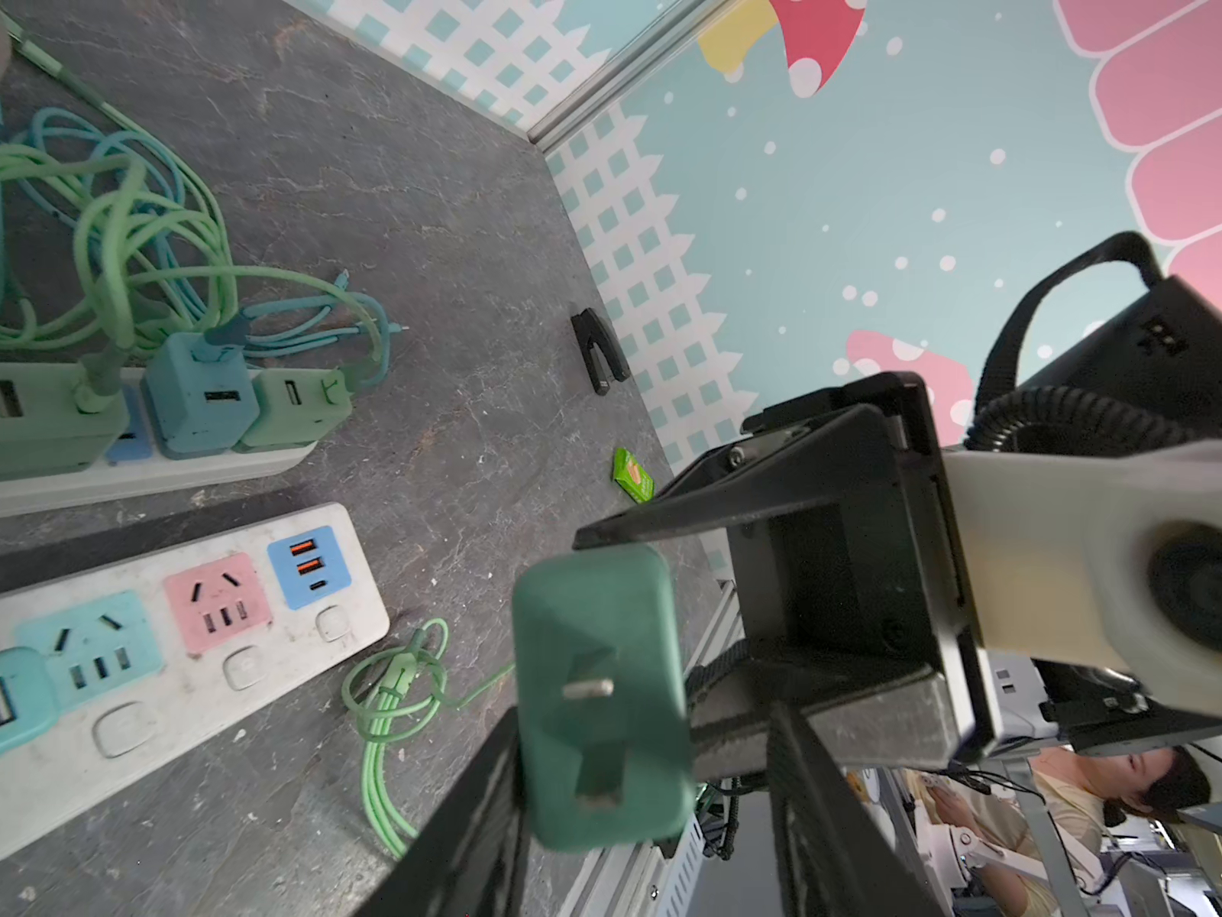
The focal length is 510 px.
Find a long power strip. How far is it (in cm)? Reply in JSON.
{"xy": [174, 638], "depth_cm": 21.4}
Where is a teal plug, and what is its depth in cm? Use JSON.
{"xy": [194, 383], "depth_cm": 21.3}
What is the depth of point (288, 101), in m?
0.399
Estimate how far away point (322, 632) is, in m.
0.261
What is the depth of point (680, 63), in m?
0.748
